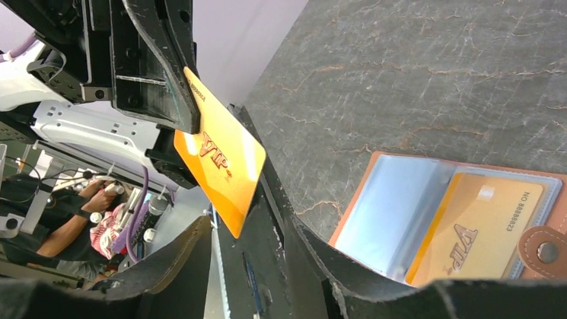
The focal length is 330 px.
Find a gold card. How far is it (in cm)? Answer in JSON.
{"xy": [488, 205], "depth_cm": 20.3}
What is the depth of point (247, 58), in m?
0.76
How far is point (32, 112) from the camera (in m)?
0.49
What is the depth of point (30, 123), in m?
0.49
